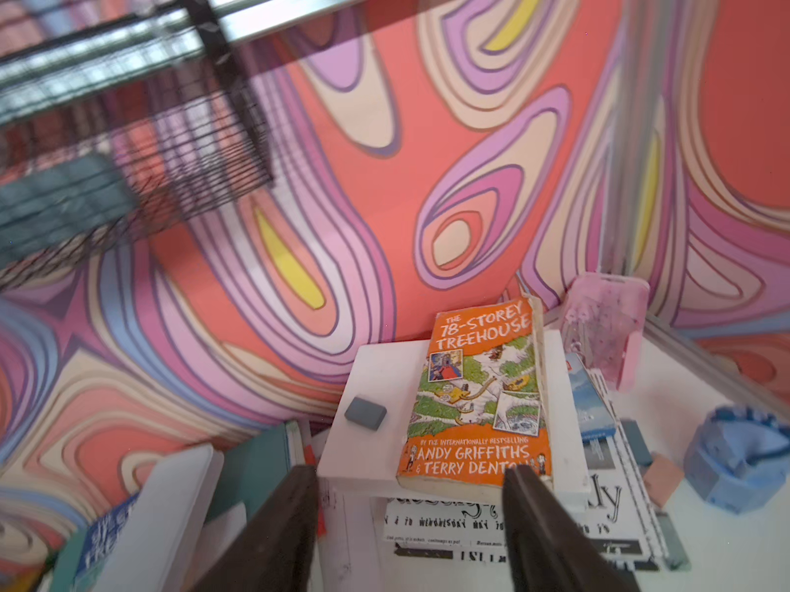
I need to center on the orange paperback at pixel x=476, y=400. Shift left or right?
Right.
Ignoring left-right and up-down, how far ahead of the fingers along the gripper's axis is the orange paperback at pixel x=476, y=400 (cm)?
18.7 centimetres.
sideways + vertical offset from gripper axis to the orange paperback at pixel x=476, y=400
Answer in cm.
5.6 centimetres to the right, 14.3 centimetres down.
